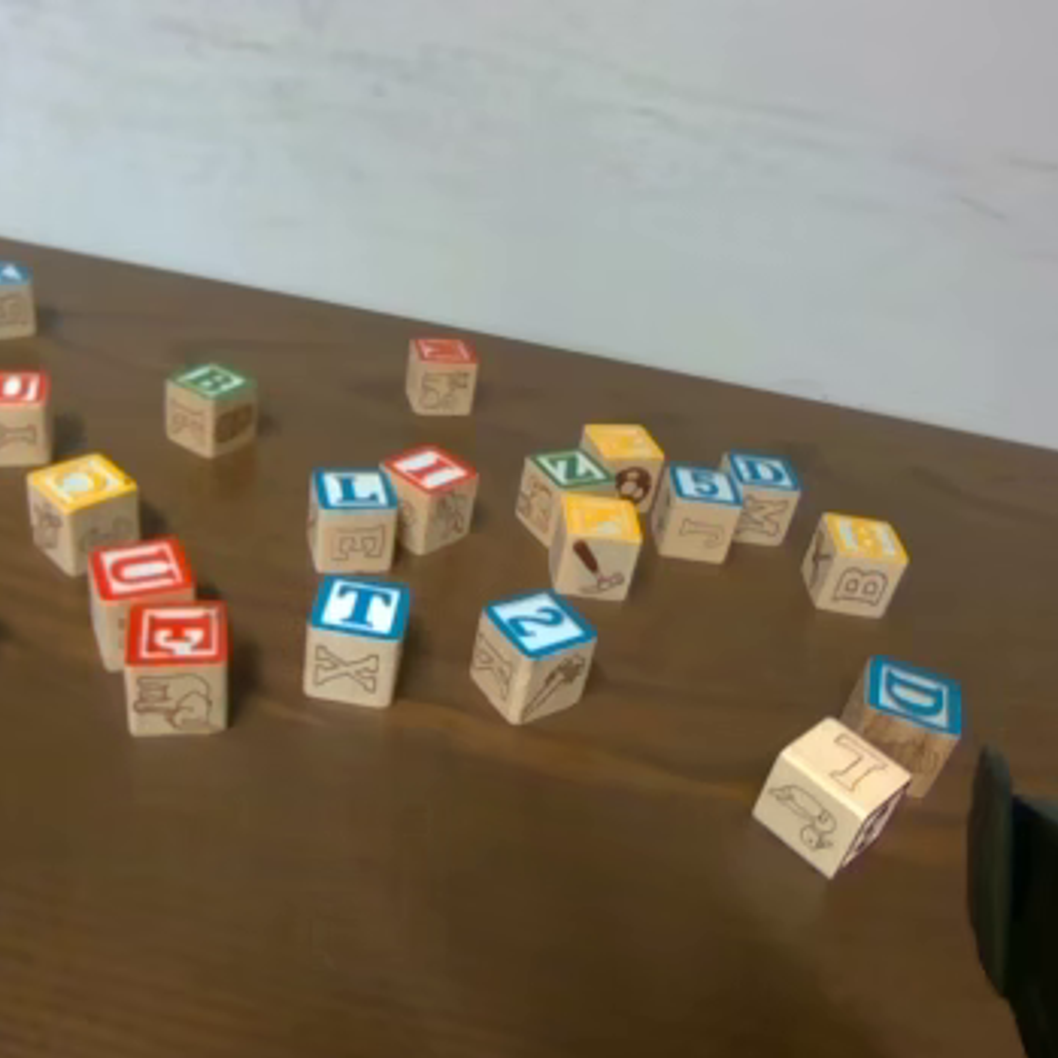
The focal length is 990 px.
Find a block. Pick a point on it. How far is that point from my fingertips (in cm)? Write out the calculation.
Where the fingertips would meet: at (465, 903), depth ≈ 9.5 cm
Block: at (835, 786), depth ≈ 28.6 cm
Ahead = object depth - fingertip depth = 28.6 - 9.5 = 19.1 cm
Right of the fingertips ≈ 10.8 cm
Down from the fingertips ≈ 3.7 cm
Total distance = √(ahead² + right² + down²) = √(19.1² + 10.8² + 3.7²) = 22.3 cm
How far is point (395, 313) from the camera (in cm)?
61.0
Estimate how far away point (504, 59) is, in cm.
52.3
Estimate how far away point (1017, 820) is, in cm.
9.3
